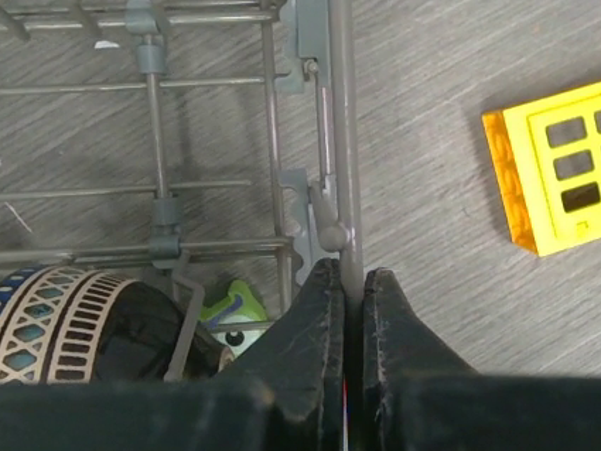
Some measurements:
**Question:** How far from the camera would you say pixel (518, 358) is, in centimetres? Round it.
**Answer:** Maybe 29 cm.

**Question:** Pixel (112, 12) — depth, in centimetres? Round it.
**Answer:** Close to 26 cm.

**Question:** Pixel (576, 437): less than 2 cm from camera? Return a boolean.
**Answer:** false

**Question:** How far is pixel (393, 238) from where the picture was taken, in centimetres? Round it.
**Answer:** Roughly 28 cm.

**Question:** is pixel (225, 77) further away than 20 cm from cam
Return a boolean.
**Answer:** true

